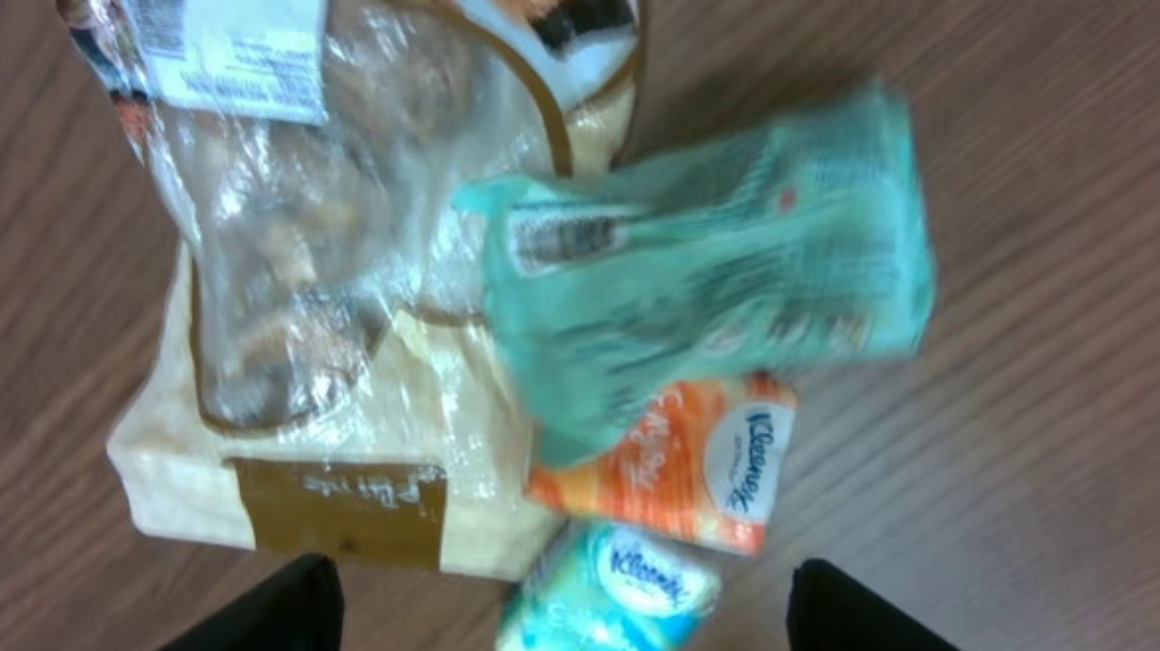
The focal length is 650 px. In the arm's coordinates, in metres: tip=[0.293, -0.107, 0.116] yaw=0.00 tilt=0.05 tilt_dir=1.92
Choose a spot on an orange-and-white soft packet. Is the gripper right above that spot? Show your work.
Orange-and-white soft packet: pixel (683, 481)
Where the gripper would land: (577, 371)
Offset right in the image ≈ 0.031 m
Offset up in the image ≈ -0.036 m
Image right, in the arm's axes = (cos(yaw), sin(yaw)) = (cos(0.00), sin(0.00)) = (1.000, 0.000)
Image up, in the arm's axes = (-sin(yaw), cos(yaw)) = (0.000, 1.000)
Move = offset right * image right + offset up * image up = 0.031 * (1.000, 0.000) + (-0.036) * (0.000, 1.000) = (0.031, -0.036) m
New position = tip + move = (0.293, -0.107) + (0.031, -0.036) = (0.324, -0.143) m
Distance to move = sqrt(0.031^2 + (-0.036)^2) = 0.048 m
Lined up (within 0.02 m)? 0.048 >= 0.02, so no
